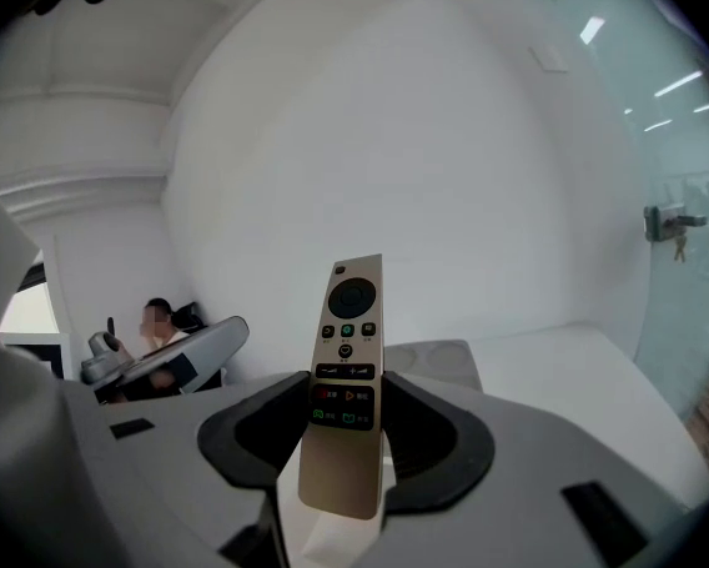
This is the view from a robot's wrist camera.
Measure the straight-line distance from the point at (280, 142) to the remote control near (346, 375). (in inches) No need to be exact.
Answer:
28 inches
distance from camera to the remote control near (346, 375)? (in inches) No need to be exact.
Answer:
4 inches
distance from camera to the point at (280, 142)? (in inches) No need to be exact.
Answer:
20 inches
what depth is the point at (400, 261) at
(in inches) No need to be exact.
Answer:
19 inches
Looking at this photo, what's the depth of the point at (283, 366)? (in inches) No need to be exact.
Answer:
32 inches
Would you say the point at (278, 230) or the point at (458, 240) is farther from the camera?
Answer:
the point at (278, 230)
